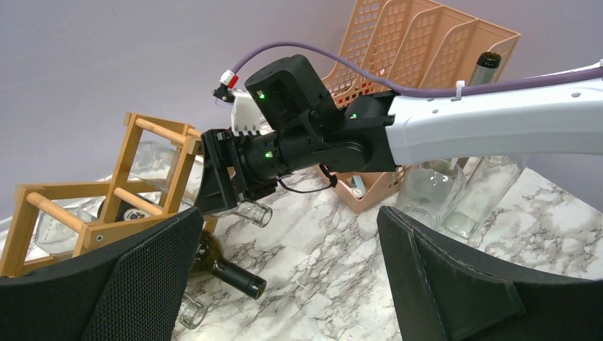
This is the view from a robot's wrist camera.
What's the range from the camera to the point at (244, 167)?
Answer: Around 0.368 m.
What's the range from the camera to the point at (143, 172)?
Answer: Around 0.495 m.
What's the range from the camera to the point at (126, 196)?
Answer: Around 0.428 m.
